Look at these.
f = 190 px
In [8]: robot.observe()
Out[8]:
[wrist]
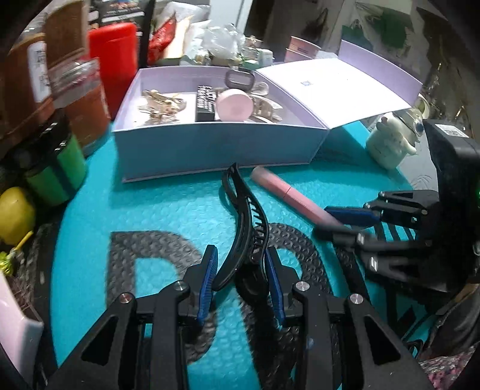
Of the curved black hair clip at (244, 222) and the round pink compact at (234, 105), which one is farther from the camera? Looks like the round pink compact.
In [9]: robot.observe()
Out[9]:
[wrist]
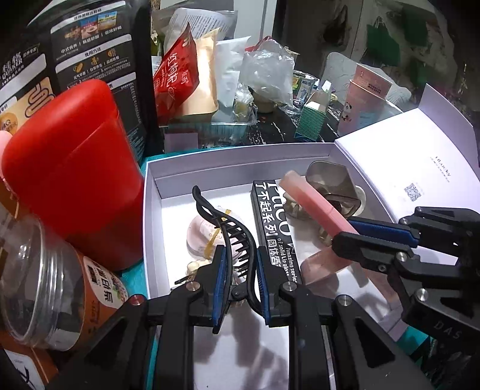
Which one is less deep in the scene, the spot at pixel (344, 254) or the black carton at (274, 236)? The spot at pixel (344, 254).
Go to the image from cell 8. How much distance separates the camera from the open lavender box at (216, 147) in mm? 160 mm, roughly.
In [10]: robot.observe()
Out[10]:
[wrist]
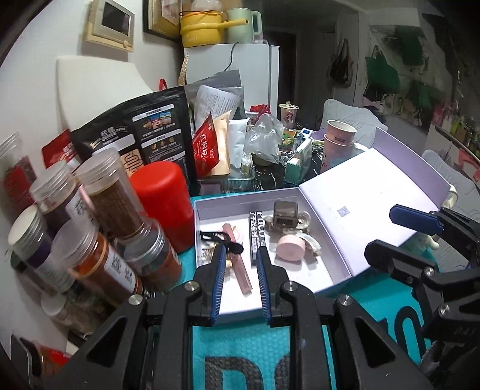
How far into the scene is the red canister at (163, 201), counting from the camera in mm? It's about 255 mm away.
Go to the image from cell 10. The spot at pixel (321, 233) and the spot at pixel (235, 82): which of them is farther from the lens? The spot at pixel (235, 82).
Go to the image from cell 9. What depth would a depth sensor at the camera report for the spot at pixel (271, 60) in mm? That's 218 mm.
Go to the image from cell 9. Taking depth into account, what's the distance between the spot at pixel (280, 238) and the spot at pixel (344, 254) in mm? ~66 mm
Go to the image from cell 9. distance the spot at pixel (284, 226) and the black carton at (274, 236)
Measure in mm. About 16 mm, straight-line.
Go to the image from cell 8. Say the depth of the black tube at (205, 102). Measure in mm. The black tube at (205, 102) sits about 235 mm away.
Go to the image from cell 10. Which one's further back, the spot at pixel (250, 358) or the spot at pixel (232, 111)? The spot at pixel (232, 111), I'd say.
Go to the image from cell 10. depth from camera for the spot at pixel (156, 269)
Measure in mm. Roughly 226 mm from the viewpoint.
